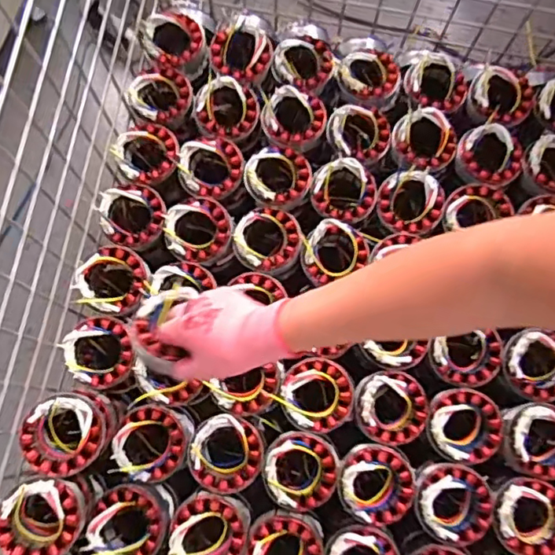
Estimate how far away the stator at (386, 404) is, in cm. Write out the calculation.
Edge pixels: (392, 371), (392, 446)
Physical size ≈ 9.1 cm
Size in pixels = 446 - 371 = 75 px
Focal length ≈ 560 px
Depth = focal length · physical size / size in pixels = 560 · 9.1 / 75 = 67.9 cm
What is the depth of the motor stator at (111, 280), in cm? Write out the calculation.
Edge pixels: (73, 281), (149, 280)
Physical size ≈ 9.9 cm
Size in pixels = √((149 - 73)² + (281 - 280)²) = 76 px
Depth = focal length · physical size / size in pixels = 560 · 9.9 / 76 = 72.9 cm
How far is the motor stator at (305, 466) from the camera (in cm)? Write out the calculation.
Edge pixels: (300, 431), (300, 511)
Physical size ≈ 9.6 cm
Size in pixels = 511 - 431 = 80 px
Depth = focal length · physical size / size in pixels = 560 · 9.6 / 80 = 67.2 cm
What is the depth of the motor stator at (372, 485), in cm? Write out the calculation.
Edge pixels: (376, 444), (376, 525)
Physical size ≈ 9.6 cm
Size in pixels = 525 - 444 = 81 px
Depth = focal length · physical size / size in pixels = 560 · 9.6 / 81 = 66.4 cm
